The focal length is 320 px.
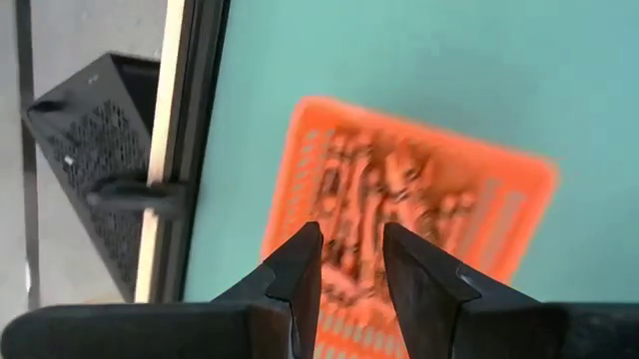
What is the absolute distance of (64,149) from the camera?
591 mm

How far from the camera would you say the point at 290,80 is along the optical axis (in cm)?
20.4

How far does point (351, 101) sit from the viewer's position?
19.9 centimetres

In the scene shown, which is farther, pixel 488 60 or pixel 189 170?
pixel 189 170

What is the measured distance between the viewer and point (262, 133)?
0.216 m

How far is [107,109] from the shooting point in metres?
0.550

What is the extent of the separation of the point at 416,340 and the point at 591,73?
176 mm

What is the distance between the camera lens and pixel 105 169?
0.580 m

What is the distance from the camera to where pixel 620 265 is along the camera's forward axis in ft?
0.610

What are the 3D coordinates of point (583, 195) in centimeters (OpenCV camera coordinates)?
(14.9, 0.7, 18.2)

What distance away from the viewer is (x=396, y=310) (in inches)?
3.63

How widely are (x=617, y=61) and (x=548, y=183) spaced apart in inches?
3.66

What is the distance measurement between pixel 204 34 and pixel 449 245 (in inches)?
7.74

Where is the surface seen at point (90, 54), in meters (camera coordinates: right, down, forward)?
(-0.904, -0.502, 1.245)

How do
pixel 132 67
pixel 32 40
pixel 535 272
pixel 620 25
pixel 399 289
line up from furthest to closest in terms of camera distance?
1. pixel 32 40
2. pixel 132 67
3. pixel 535 272
4. pixel 620 25
5. pixel 399 289

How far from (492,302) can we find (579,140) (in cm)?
16.8

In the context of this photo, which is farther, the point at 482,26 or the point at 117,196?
the point at 117,196

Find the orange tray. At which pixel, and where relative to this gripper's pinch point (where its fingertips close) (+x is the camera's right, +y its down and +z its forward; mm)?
[419,199], offset (46, -9, 75)
